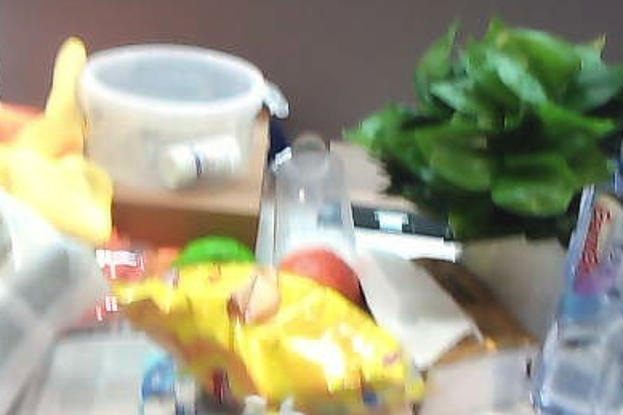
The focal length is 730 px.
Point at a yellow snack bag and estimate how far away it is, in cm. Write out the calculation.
Position in the image: (255, 330)
Endpoints: (127, 314), (406, 356)
Size in the image = √((406 − 127)² + (356 − 314)²) = 282 px
Real size ≈ 16.4 cm
Distance from the camera = focal length × real size ÷ size in the image = 730 × 16.4 ÷ 282 = 42.5 cm
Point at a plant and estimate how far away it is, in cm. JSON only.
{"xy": [522, 114], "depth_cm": 46.7}
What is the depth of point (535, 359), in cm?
53.0
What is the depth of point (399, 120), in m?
0.57
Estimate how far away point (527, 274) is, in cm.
55.3
